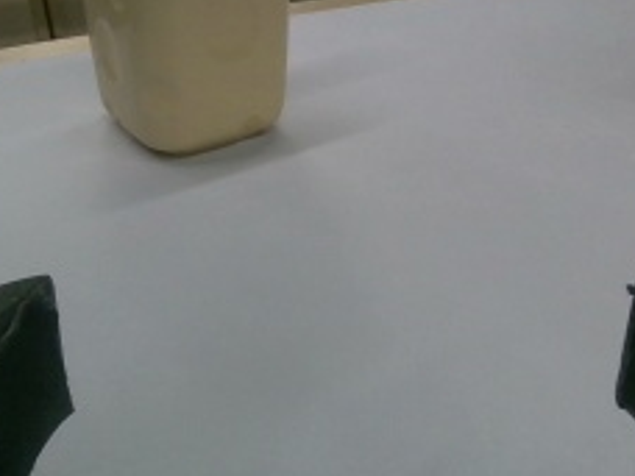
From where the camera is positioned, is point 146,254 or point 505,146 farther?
point 505,146

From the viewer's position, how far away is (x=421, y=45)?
0.46 meters

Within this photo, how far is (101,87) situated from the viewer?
315mm

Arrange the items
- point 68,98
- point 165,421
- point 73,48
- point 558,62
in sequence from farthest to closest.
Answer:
1. point 73,48
2. point 558,62
3. point 68,98
4. point 165,421

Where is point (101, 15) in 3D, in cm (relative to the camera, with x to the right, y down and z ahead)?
(-10.1, -10.4, 27.9)

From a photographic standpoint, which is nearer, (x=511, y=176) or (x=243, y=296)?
(x=243, y=296)

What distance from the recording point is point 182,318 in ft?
0.69

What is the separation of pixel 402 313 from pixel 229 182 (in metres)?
0.11

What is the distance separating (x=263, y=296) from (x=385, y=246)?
0.06m

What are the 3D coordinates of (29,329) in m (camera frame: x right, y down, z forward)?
(-0.040, 0.013, 0.081)

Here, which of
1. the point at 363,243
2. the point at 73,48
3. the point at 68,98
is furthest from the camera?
the point at 73,48

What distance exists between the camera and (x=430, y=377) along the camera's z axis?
0.639 feet

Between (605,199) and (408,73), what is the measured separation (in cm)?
16.8

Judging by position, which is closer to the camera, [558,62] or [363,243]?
[363,243]

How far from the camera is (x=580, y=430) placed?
18.2 cm

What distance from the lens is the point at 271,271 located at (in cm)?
23.4

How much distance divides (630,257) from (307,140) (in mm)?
162

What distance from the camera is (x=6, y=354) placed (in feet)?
0.24

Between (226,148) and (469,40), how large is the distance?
0.25 metres

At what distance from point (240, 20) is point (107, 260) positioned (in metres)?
0.12

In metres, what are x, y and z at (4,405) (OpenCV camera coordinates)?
(-0.040, 0.021, 0.074)

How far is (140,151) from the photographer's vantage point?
0.30 meters

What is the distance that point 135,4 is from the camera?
0.25 m
